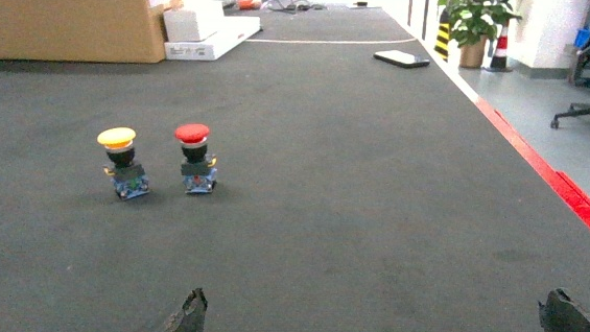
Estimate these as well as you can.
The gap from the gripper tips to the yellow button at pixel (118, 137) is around 45 centimeters.
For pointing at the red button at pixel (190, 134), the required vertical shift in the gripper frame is down.
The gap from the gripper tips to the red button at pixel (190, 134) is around 42 centimeters.
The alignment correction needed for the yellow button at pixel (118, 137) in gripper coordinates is 25 centimeters left and 10 centimeters down.
